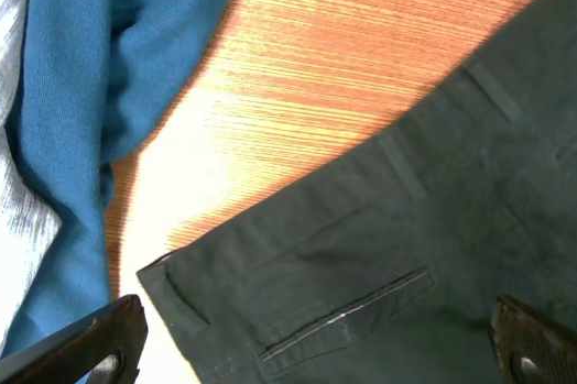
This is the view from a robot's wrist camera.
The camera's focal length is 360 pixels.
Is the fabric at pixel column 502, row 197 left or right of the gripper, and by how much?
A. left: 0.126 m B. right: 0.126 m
B
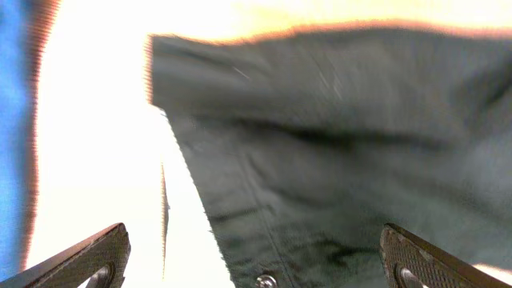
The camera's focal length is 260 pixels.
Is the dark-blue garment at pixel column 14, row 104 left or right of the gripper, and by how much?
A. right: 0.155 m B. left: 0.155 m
B
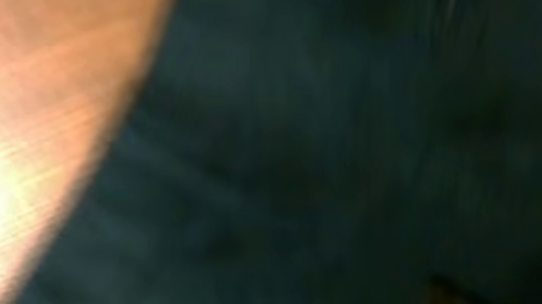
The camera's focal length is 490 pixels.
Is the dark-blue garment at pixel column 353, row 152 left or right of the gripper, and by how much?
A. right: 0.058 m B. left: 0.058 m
A
